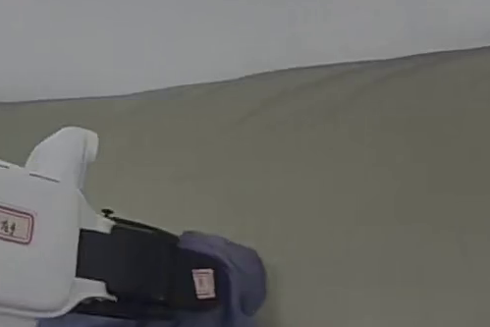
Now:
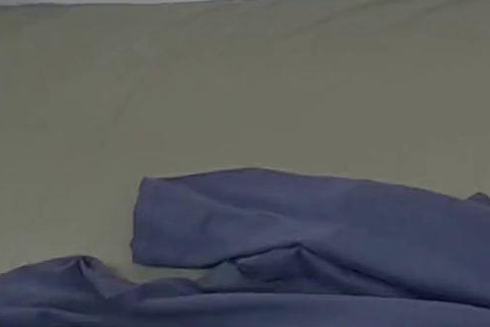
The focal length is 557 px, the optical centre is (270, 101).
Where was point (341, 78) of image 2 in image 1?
[270, 178]
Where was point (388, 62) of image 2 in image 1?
[317, 155]
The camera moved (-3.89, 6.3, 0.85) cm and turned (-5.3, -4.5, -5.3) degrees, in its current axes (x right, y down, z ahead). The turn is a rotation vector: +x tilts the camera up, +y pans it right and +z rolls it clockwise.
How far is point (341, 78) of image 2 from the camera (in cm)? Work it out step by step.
Same point in image 1: (270, 178)
Lens distortion: small
Without the rotation = (270, 178) rotated by (5.3, 4.5, 5.3) degrees = (309, 128)
Shift in y = 128 - 78 = 50 px
Pixels from centre = 128 - 101 = 27 px
Depth = (focal length · move down - pixels from centre · move ahead) / shift = (557 · 6.3 - 27 · 0.85) / 50 = (3509.1 - 22.95) / 50 = 3486.15 / 50 = 69.7 cm
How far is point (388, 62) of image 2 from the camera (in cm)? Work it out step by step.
Same point in image 1: (317, 155)
Lens distortion: small
Without the rotation = (317, 155) rotated by (5.3, 4.5, 5.3) degrees = (358, 110)
Shift in y = 110 - 62 = 48 px
Pixels from centre = 110 - 101 = 9 px
Depth = (focal length · move down - pixels from centre · move ahead) / shift = (557 · 6.3 - 9 · 0.85) / 48 = (3509.1 - 7.65) / 48 = 3501.45 / 48 = 72.9 cm
